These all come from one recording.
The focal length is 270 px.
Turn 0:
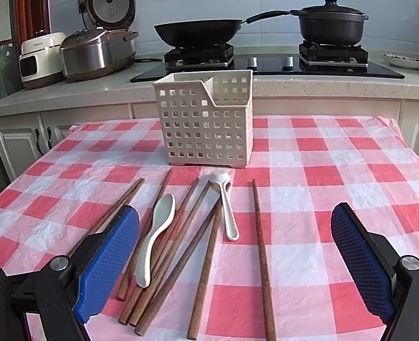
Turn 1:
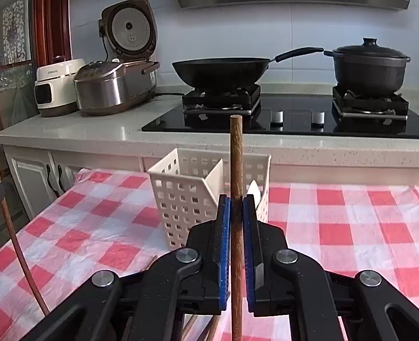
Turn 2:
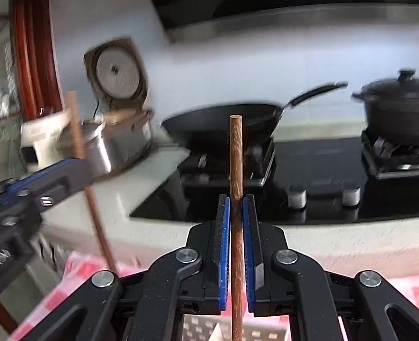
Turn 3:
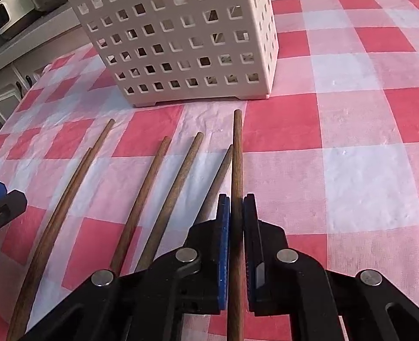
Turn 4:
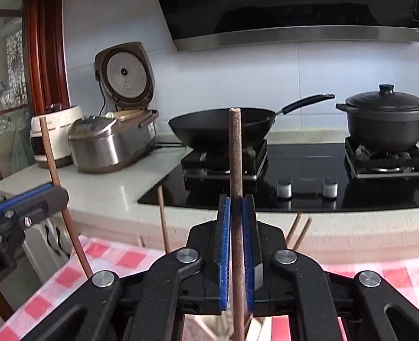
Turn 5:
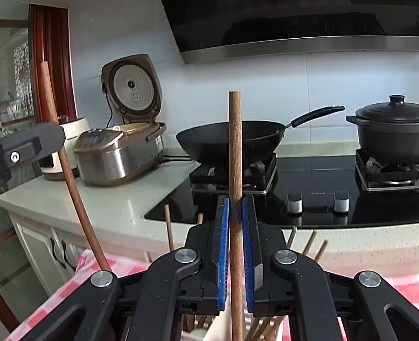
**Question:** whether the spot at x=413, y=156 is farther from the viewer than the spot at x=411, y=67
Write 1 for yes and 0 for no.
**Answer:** 0

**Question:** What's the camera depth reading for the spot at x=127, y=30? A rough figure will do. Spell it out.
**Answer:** One hundred four centimetres.

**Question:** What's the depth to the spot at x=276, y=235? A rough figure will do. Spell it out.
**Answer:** Nine centimetres.

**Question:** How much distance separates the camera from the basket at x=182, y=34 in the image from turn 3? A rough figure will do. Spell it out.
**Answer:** Seventeen centimetres.

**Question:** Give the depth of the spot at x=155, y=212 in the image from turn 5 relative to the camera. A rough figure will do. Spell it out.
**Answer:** Sixty-four centimetres.

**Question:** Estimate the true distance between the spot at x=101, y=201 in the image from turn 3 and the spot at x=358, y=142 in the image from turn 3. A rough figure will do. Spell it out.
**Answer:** Nineteen centimetres.

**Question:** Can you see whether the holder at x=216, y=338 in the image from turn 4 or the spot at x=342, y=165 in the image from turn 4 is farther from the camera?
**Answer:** The spot at x=342, y=165 in the image from turn 4.

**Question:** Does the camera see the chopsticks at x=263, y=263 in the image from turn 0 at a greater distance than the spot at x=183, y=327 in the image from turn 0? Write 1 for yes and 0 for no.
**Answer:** 1

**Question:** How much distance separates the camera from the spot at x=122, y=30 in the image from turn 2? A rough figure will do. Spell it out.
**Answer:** Ninety-four centimetres.

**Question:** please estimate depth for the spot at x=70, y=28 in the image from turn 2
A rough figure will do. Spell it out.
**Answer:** One hundred two centimetres.

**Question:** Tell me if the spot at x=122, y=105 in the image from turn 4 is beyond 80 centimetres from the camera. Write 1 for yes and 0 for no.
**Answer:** 1

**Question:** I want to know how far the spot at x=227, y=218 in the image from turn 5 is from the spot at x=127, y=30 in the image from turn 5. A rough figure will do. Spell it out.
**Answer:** One hundred nineteen centimetres.

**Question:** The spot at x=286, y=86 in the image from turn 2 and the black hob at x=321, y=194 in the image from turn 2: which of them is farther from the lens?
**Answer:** The spot at x=286, y=86 in the image from turn 2.

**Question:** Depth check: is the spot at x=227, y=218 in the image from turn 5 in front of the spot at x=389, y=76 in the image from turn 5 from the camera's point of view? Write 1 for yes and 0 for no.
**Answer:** 1

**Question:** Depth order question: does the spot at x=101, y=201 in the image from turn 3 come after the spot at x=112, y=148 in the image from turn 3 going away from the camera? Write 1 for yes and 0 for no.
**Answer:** 0

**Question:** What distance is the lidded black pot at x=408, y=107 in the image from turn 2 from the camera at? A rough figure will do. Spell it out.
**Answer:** Forty-one centimetres.

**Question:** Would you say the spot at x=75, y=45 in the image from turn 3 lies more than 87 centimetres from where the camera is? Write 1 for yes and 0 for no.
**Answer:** 0

